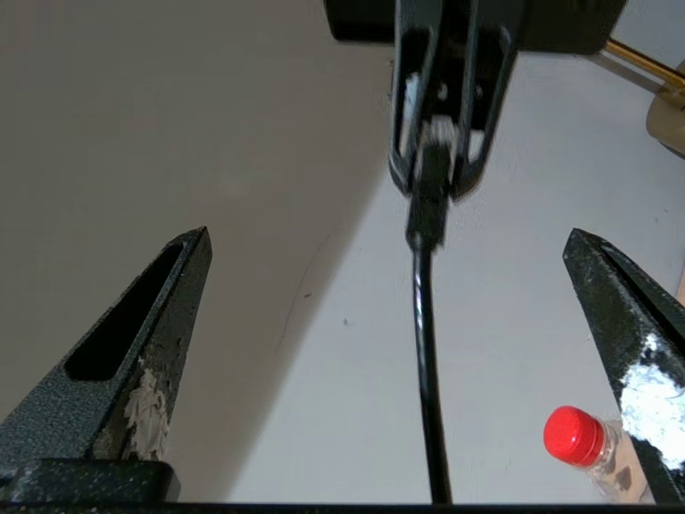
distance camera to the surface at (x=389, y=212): 507 mm.
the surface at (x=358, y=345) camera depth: 476 mm.
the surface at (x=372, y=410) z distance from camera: 464 mm.
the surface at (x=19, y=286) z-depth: 453 mm.
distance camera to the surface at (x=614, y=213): 530 mm.
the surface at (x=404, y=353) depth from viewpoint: 478 mm.
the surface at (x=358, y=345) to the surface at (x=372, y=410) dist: 66 mm.
